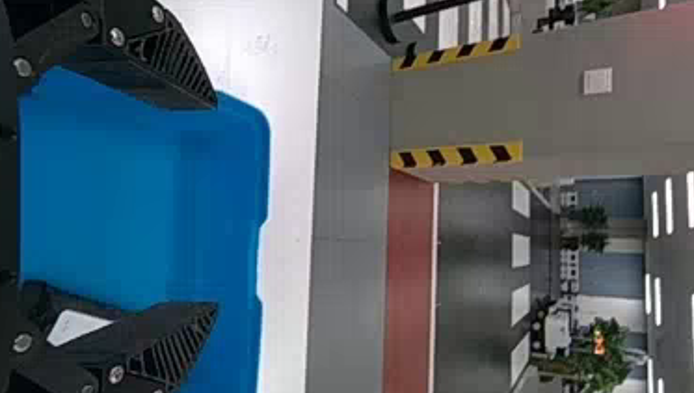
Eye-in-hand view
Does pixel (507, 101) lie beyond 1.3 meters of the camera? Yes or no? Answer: Yes
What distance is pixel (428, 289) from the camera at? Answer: In camera coordinates, pixel (428, 289) has a depth of 3.24 meters.
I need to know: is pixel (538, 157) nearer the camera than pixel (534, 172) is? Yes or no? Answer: Yes
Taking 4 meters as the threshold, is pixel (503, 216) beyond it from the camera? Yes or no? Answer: Yes
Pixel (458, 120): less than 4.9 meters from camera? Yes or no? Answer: Yes
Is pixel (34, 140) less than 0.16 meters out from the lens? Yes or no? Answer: No
